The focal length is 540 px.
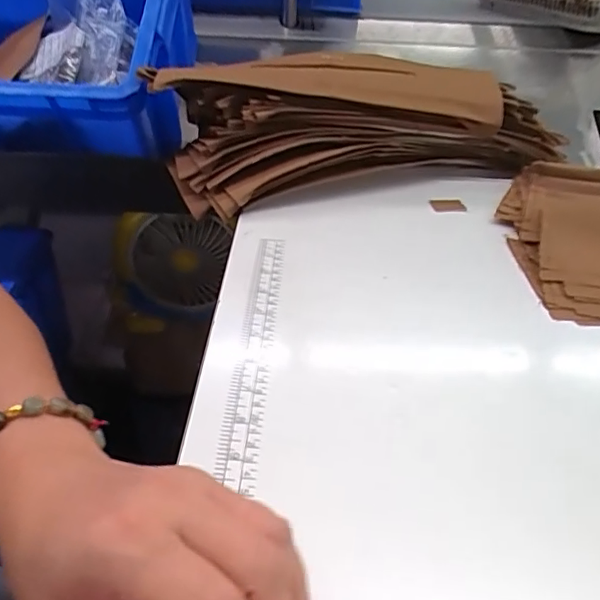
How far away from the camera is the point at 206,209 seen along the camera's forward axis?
1.713 ft

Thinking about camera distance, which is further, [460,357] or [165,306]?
[165,306]

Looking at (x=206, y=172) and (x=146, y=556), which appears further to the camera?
(x=206, y=172)

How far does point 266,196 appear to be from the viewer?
0.51 metres

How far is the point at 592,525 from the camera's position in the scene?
0.63 metres

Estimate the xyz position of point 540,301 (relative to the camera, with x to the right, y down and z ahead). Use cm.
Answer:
(18.5, 0.1, 41.3)

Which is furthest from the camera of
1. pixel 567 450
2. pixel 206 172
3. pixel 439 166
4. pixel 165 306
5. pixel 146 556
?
pixel 165 306

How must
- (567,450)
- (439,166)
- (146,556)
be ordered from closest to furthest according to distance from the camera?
(146,556) → (439,166) → (567,450)

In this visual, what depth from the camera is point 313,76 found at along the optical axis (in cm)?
56.7

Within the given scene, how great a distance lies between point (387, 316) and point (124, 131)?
35.8cm

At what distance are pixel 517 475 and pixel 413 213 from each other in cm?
35.5

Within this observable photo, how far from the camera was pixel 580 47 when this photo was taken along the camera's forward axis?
0.85 metres

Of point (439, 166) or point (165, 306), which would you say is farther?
point (165, 306)

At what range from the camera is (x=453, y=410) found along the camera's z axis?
64.0cm

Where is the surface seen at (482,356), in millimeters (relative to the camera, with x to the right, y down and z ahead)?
(205, 63, 605)

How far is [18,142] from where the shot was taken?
0.60 m

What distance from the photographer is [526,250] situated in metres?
0.47

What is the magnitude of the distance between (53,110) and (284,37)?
0.44 metres

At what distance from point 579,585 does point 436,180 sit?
0.50m

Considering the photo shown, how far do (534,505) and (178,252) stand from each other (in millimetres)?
620

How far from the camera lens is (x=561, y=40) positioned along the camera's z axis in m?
0.86

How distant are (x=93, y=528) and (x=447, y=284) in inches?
17.11

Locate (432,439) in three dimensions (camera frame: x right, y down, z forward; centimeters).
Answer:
(16.2, 17.1, 65.8)
